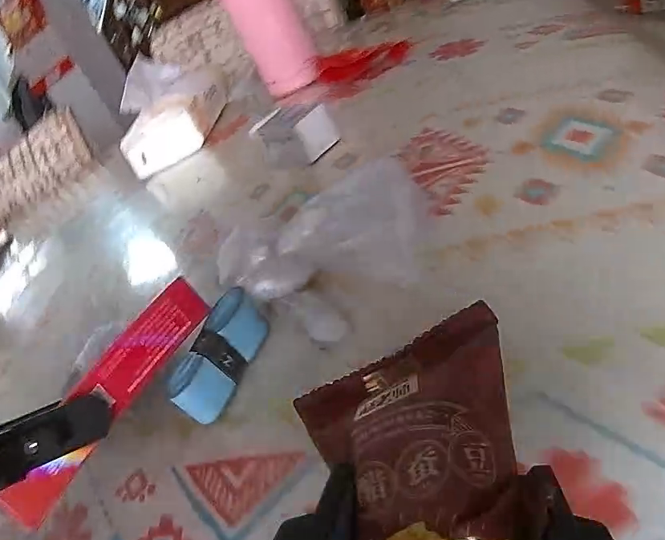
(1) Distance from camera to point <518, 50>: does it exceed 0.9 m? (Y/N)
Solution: N.
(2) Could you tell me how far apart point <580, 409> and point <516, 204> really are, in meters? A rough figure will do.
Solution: 0.12
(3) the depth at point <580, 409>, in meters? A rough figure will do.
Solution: 0.15
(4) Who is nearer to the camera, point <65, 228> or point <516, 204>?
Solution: point <516, 204>
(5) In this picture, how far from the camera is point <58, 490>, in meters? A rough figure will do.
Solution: 0.18
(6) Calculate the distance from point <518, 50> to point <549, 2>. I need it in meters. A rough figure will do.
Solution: 0.15
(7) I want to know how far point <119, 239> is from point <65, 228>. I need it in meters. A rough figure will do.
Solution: 0.22
